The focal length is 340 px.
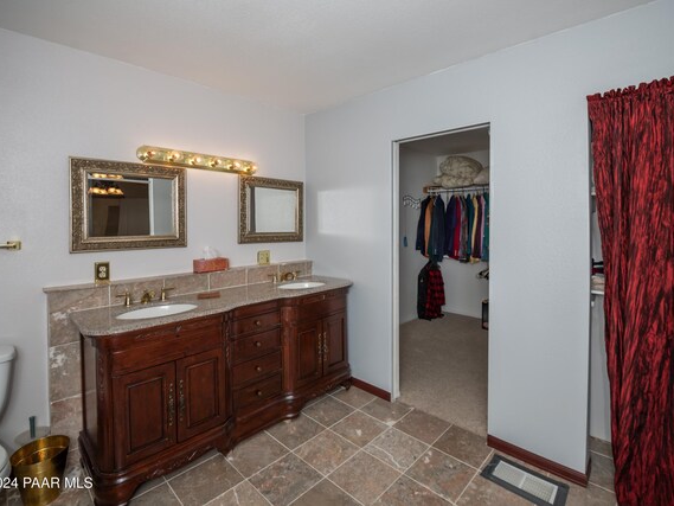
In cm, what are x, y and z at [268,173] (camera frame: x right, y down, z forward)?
(-59, -69, 300)

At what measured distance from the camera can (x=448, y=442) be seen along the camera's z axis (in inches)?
83.1

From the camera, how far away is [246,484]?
6.04ft

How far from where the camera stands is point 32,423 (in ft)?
6.40

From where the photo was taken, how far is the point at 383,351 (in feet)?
8.87

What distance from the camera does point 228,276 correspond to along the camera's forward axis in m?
2.72

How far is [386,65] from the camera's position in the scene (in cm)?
220

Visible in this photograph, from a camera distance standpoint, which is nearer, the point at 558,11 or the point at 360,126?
the point at 558,11

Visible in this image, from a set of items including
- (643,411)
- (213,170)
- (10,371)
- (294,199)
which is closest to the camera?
(643,411)

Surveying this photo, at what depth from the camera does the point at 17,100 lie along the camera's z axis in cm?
193

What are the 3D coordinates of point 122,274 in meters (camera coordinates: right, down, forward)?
(-1.38, 0.14, 2.28)

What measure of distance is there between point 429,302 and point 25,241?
4186mm

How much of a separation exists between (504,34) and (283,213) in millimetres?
2091

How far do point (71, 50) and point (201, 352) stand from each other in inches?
75.7

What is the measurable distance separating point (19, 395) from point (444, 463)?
94.7 inches

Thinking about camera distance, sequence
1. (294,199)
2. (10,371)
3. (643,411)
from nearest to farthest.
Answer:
(643,411), (10,371), (294,199)

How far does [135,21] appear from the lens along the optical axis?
179 centimetres

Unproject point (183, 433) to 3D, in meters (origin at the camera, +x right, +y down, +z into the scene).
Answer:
(-0.85, 1.00, 1.94)

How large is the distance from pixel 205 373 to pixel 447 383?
6.42 ft

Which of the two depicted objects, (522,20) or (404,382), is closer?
(522,20)

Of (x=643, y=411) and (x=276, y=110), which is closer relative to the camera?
(x=643, y=411)

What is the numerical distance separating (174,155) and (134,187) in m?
0.33

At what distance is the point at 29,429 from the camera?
1989 mm
